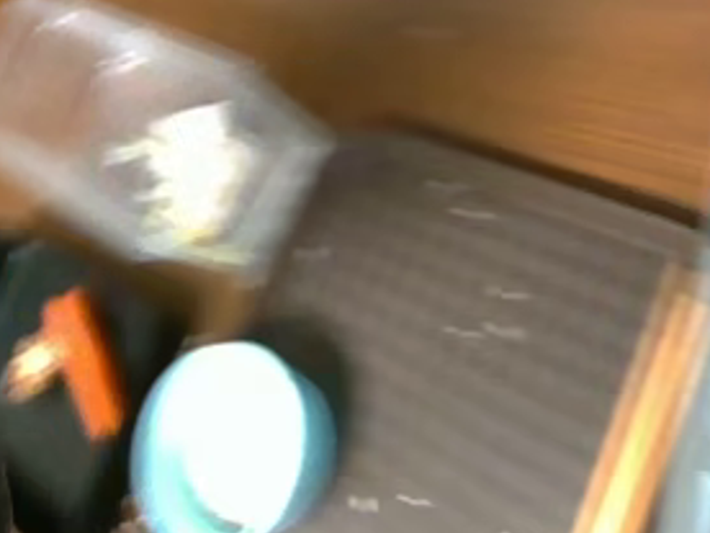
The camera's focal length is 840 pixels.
What's the z-distance of the point at (538, 431) from the camera?
a) 7.8 in
b) 17.1 in
c) 3.6 in

b)

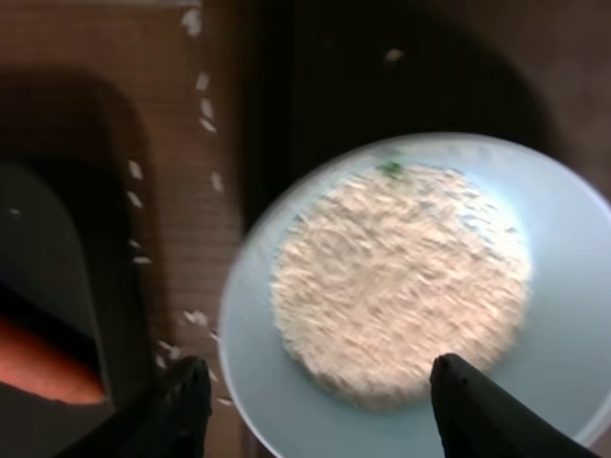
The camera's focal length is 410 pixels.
What's the z-distance of the point at (298, 28) from the camera?
a) 5.4 in
b) 9.5 in

a)

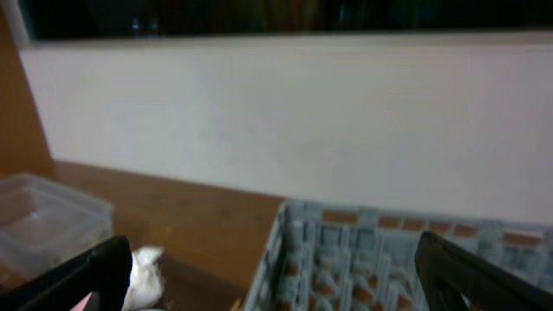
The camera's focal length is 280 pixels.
What's the z-distance of the point at (263, 161) from the camera?
a) 27.6 in
b) 49.2 in
c) 15.5 in
d) 87.7 in

a)

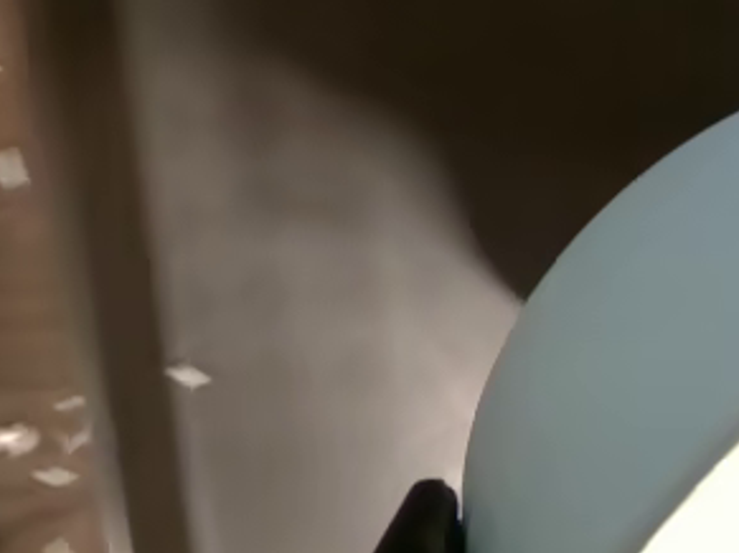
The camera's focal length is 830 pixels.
What's the z-distance of the point at (427, 204) from the camera?
a) 4.3 in
b) 2.9 in
c) 9.6 in
d) 6.4 in

d)

